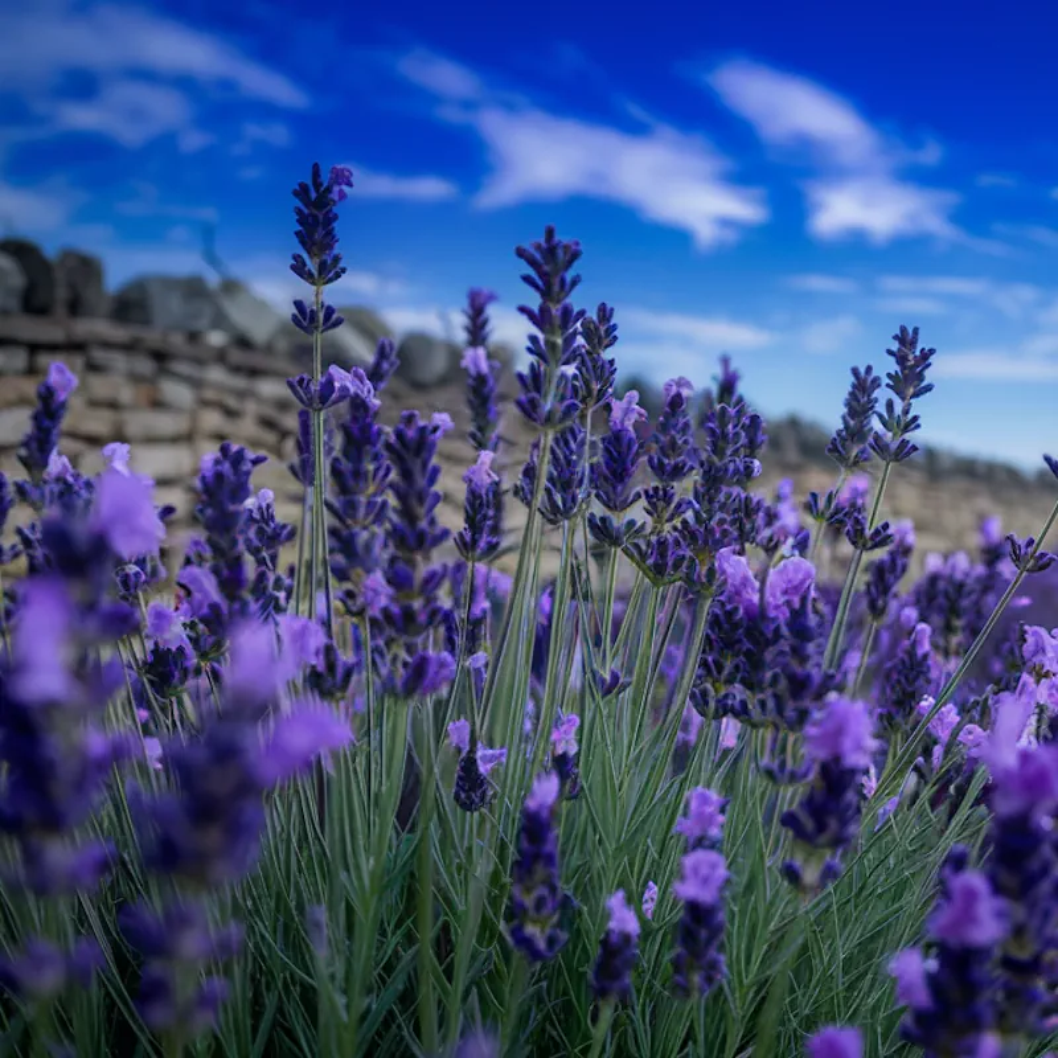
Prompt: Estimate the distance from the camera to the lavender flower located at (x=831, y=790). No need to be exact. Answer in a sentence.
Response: It's about 11 inches away.

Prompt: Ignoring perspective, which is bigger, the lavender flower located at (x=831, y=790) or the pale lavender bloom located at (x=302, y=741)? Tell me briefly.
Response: Probably the lavender flower.

